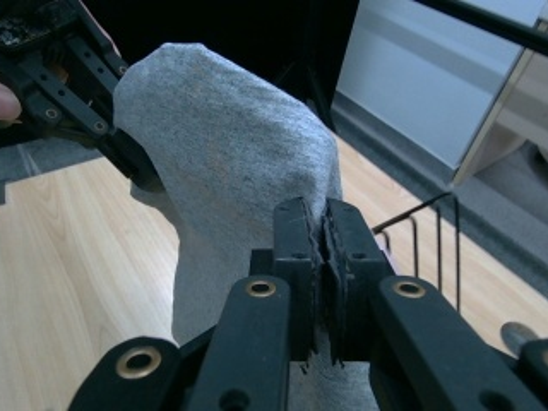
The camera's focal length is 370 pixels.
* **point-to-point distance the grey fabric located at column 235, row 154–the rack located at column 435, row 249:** 45.9cm
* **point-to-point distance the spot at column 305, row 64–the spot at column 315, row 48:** 7.4cm
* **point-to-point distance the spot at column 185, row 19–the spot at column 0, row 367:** 126.1cm
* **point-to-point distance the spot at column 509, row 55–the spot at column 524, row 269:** 72.2cm
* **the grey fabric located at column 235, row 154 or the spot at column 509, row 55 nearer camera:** the grey fabric located at column 235, row 154
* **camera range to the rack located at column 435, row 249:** 51.3cm
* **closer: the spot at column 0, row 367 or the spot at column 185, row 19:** the spot at column 0, row 367
